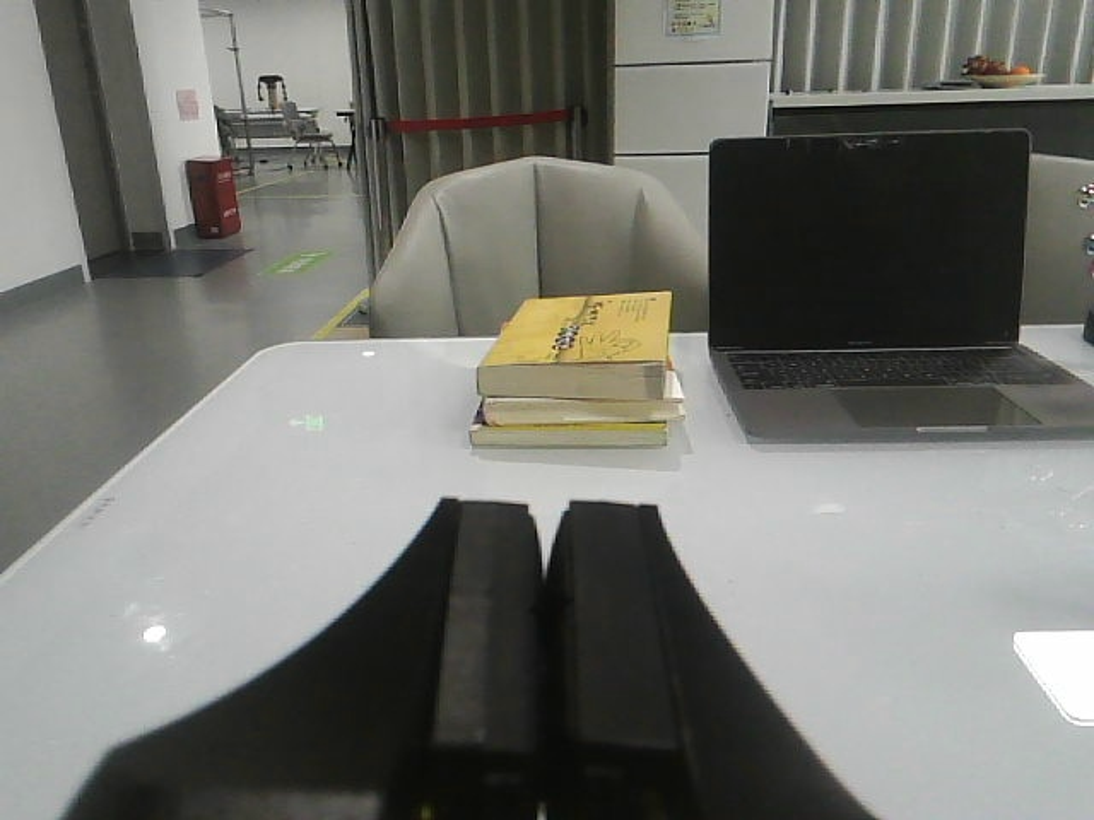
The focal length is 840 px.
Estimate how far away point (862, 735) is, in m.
0.361
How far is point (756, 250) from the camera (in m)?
0.804
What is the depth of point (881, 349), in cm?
81.0
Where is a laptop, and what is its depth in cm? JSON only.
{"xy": [867, 251], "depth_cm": 80.1}
